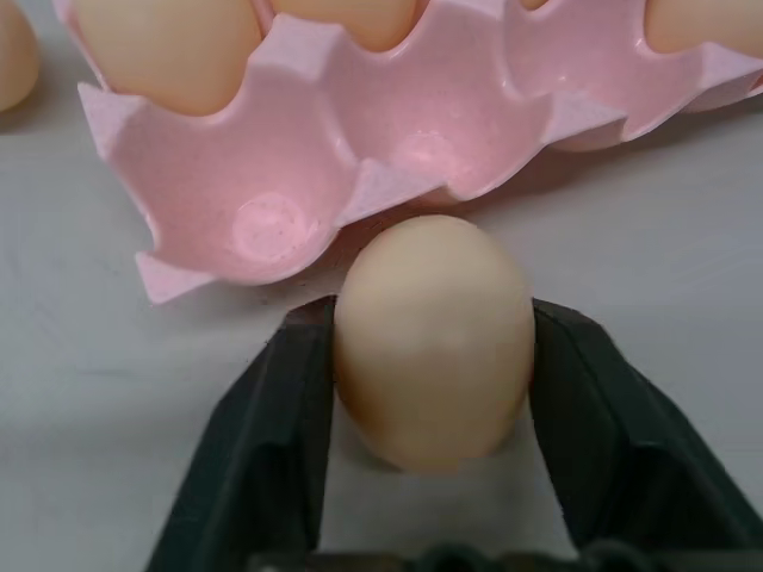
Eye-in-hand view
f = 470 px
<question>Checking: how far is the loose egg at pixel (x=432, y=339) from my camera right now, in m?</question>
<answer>0.078 meters.</answer>
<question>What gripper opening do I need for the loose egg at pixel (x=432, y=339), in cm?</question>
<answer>3.6 centimeters.</answer>
